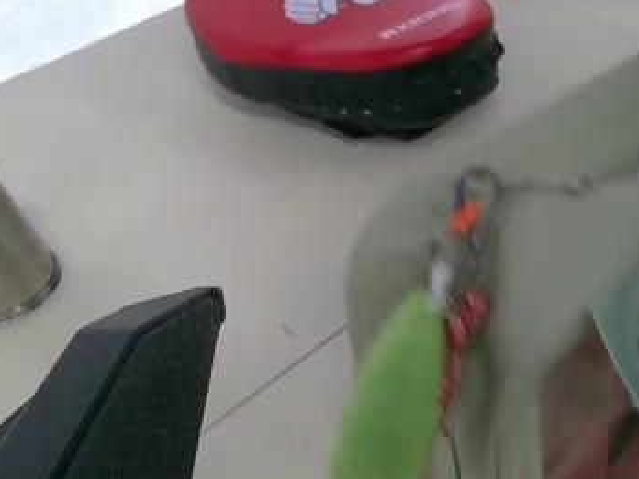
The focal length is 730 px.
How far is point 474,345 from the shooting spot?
0.640 feet

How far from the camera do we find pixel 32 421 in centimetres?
6.9

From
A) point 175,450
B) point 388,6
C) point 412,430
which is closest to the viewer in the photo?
point 175,450

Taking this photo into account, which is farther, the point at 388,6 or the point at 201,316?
the point at 388,6

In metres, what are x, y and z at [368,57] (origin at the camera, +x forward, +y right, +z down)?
(0.442, 0.030, -0.110)

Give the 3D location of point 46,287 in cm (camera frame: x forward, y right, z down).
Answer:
(43.3, -15.5, 2.8)

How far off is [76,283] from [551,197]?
12.50 inches

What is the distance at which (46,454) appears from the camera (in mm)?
64

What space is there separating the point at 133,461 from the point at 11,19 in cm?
83.0

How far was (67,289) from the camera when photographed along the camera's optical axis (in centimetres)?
43.3

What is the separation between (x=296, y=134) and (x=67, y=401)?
1.478ft

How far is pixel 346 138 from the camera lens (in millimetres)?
501

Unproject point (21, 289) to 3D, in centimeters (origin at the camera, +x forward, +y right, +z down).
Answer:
(42.3, -16.5, 2.8)

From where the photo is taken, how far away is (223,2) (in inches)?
20.23

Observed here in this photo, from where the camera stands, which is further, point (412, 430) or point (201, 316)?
point (412, 430)

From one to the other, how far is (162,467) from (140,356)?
13 mm

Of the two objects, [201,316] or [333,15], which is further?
[333,15]

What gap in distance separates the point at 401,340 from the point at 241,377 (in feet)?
0.611

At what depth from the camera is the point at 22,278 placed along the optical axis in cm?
42.2

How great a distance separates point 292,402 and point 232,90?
0.816 feet

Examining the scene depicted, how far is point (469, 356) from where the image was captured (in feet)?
0.646

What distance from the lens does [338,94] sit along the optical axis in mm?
464

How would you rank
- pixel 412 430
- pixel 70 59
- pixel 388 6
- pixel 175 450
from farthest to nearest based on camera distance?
pixel 70 59
pixel 388 6
pixel 412 430
pixel 175 450
